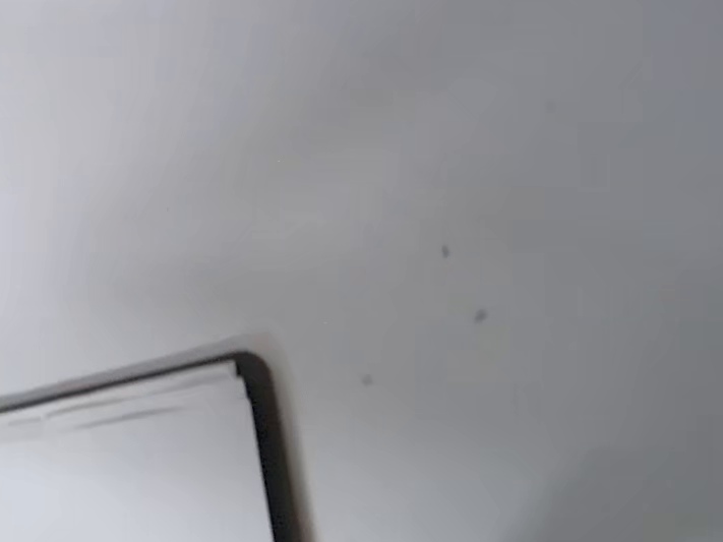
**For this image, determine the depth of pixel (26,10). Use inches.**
Approximately 6.5 in

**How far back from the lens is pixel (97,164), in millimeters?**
Approximately 154 mm

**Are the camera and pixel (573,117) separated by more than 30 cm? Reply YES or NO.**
NO

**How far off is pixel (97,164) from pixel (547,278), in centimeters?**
Approximately 9.5 cm

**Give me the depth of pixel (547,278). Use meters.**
Approximately 0.130 m

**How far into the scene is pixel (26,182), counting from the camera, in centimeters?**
Approximately 15.8 cm

